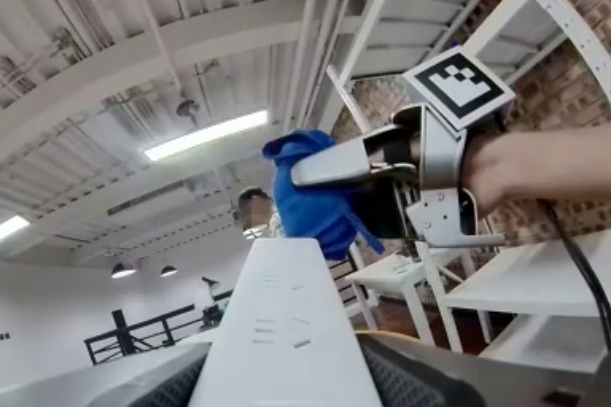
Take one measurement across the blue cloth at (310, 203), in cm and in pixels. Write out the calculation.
Real size: about 6.3 cm
Endpoints: (281, 217), (346, 187)
Size in pixels = sqrt((346 - 281)^2 + (217 - 187)^2) = 72 px
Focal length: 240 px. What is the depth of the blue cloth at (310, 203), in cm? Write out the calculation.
Distance from the camera = focal length * real size / size in pixels = 240 * 6.3 / 72 = 21.0 cm
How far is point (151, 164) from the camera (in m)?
2.94
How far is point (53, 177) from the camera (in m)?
2.25
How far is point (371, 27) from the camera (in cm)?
84.0
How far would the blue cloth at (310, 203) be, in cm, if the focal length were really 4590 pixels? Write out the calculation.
Distance from the camera = focal length * real size / size in pixels = 4590 * 6.3 / 72 = 401.6 cm
